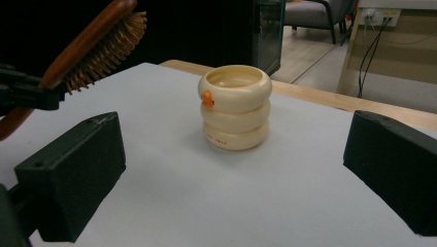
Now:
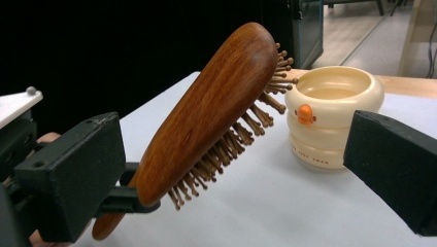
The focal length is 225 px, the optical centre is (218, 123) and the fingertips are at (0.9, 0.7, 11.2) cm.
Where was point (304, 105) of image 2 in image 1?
[207, 91]
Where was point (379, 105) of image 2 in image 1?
[267, 96]
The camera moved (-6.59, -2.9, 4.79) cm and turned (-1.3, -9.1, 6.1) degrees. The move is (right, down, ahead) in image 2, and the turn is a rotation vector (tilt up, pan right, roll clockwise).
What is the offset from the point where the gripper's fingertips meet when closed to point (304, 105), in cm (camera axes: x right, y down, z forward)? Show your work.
Same point in image 1: (207, 91)
Lens distortion: small
Corrected for the turn = (207, 91) rotated by (1.3, 9.1, -6.1) degrees = (239, 85)
Parallax in x = 239 − 304 = -65 px
Pixels from centre = 239 − 218 = 21 px
Depth = (focal length × move right − pixels from centre × move ahead) ÷ parallax = (225 × (-6.59) − 21 × 4.79) ÷ (-65) = (-1482.75 − 100.59) ÷ (-65) = -1583.34 ÷ (-65) = 24.4 cm
Right of the camera = (x − centre x) × depth ÷ focal length = (304 − 218) × 24.4 ÷ 225 = 9.3 cm
Down from the camera = (y − centre y) × depth ÷ focal length = (105 − 123) × 24.4 ÷ 225 = -2.0 cm
From the fingertips = (right, down, depth) − fingertips = (9.3, -2.0, 24.4) − (0.9, 0.7, 11.2) = (8.4, -2.7, 13.2) cm
Between the fingers? no
